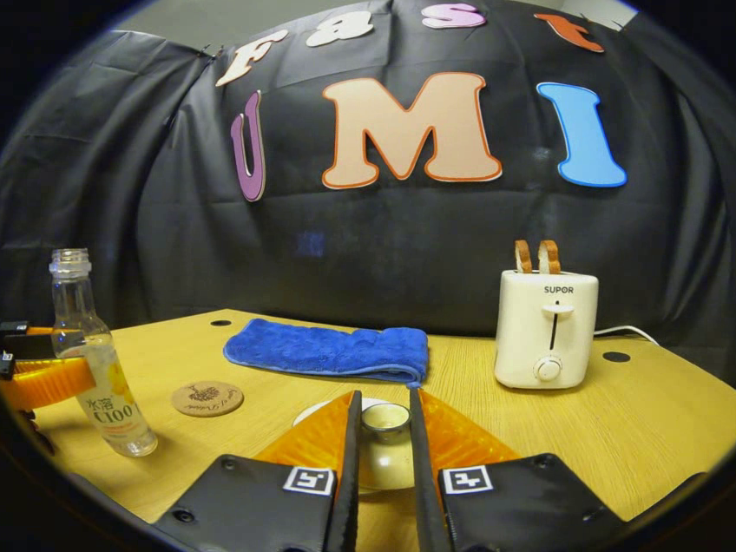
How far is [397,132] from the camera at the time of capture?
540mm

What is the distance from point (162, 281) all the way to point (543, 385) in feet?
3.955

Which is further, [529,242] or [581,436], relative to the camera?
[529,242]

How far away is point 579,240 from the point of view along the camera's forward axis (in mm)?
428

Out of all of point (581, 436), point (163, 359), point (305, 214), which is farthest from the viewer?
point (305, 214)

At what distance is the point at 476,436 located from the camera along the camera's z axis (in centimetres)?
8.7

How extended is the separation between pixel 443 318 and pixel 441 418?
49.6 centimetres

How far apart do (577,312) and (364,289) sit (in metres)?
0.456

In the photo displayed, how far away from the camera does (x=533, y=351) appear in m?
0.288

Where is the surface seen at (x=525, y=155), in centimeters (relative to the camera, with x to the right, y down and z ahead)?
(31.6, -28.1, 45.1)

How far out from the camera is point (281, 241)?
69.6 centimetres

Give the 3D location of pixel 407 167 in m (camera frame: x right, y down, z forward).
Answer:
(0.081, -0.263, 0.545)

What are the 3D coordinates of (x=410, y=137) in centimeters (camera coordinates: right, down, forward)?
(8.7, -34.3, 53.2)

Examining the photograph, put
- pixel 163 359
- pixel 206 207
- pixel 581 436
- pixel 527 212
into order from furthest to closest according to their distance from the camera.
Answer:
pixel 206 207
pixel 527 212
pixel 163 359
pixel 581 436

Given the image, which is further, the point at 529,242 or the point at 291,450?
the point at 529,242

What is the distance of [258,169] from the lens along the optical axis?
666mm

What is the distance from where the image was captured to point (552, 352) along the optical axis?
272mm

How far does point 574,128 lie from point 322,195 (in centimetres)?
61.0

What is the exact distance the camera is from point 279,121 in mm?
660

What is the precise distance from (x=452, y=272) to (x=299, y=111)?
0.638m

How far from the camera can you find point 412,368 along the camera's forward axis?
355 millimetres

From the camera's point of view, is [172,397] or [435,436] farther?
[172,397]

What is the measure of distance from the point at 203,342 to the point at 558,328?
636mm
